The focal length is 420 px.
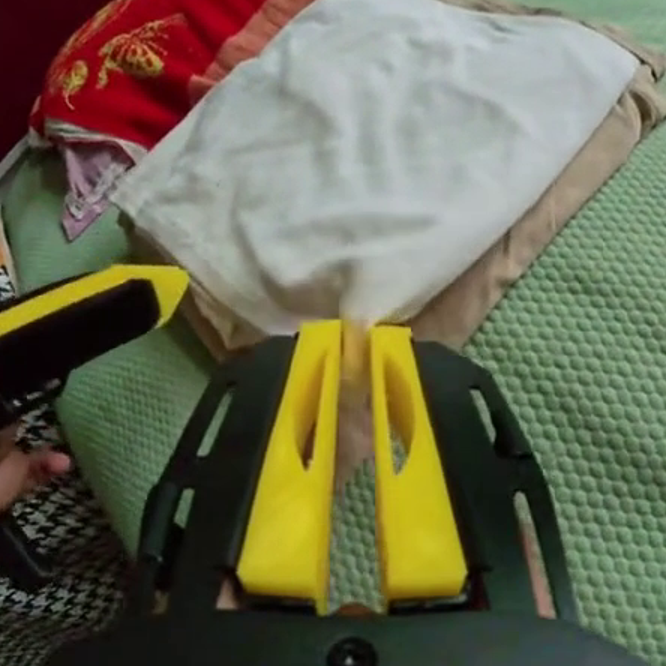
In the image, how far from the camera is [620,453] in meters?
0.15

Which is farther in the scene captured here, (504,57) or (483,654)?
(504,57)

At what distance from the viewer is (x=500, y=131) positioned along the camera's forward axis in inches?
8.32

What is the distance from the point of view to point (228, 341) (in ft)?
0.79

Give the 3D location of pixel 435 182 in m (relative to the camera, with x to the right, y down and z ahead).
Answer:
(0.053, -0.080, 0.210)

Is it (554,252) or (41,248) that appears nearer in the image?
(554,252)

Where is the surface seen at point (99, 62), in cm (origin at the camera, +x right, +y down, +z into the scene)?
(-27.9, -31.5, 39.7)

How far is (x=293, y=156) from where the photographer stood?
9.65 inches

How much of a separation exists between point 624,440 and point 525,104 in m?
0.19

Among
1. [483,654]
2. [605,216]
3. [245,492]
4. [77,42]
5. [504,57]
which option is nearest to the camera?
[483,654]

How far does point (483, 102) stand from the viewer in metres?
0.22

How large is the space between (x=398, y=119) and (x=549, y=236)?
0.371ft

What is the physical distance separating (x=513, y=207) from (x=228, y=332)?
0.17m

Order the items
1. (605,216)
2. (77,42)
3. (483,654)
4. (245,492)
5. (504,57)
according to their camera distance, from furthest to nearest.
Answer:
(77,42) → (504,57) → (605,216) → (245,492) → (483,654)

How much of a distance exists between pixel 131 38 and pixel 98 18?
0.12m

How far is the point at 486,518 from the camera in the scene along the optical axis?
65 mm

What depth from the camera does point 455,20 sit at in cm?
27.0

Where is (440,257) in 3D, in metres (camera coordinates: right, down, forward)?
(0.051, -0.036, 0.195)

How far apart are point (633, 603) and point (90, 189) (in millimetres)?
545

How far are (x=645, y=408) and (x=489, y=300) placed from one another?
0.296ft

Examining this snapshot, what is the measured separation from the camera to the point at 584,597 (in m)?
0.14

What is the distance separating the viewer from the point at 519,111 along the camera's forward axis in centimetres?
21.3

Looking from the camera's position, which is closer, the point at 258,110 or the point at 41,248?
the point at 258,110
